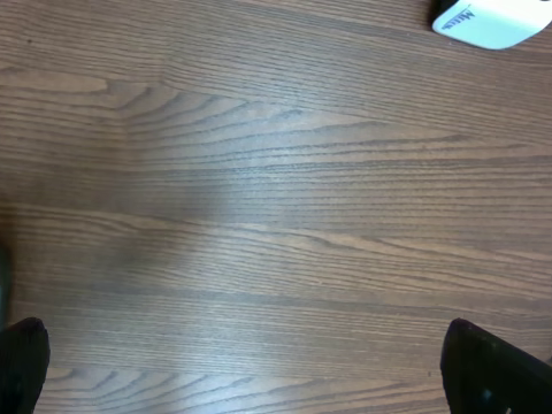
* **delta to the white barcode scanner (gripper frame):** Right: 22.9 cm, up: 7.5 cm and forward: 31.1 cm
